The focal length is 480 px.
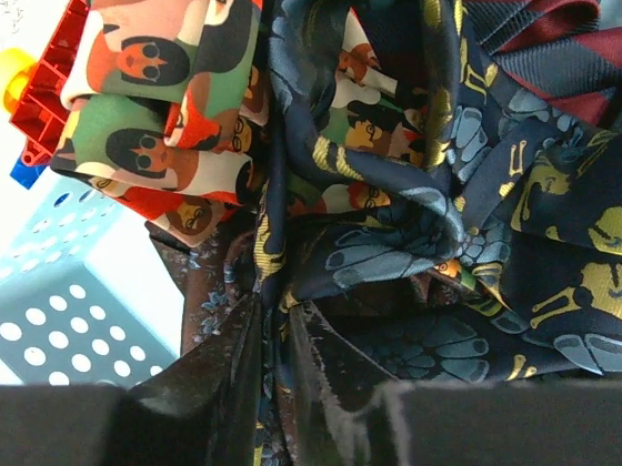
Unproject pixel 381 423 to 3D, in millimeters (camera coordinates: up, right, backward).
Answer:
(-15, 5, -37)

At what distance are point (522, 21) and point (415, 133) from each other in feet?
0.17

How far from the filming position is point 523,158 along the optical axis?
0.17 m

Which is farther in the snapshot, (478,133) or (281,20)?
(478,133)

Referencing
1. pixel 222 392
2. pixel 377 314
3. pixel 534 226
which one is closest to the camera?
pixel 222 392

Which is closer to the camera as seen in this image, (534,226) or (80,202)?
(534,226)

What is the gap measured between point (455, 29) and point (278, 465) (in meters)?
0.18

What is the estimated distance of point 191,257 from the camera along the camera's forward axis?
0.21m

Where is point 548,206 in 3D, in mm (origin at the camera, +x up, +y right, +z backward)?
(8, 72, -151)

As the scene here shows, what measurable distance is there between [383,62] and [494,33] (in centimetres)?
4.1

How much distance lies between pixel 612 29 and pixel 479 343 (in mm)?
122

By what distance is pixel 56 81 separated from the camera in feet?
0.65

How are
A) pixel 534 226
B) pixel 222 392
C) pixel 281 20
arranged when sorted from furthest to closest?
pixel 534 226 > pixel 281 20 > pixel 222 392

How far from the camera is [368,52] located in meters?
0.18

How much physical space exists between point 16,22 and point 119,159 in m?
0.20

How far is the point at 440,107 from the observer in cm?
14.9

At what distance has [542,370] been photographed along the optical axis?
0.501ft

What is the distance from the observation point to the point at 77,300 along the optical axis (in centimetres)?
23.4

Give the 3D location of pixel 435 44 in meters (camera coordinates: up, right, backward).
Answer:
(0.053, 0.035, -0.140)

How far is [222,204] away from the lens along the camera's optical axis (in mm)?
162

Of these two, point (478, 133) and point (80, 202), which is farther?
point (80, 202)

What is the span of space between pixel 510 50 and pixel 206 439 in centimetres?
18.8

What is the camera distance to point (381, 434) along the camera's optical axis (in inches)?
1.45
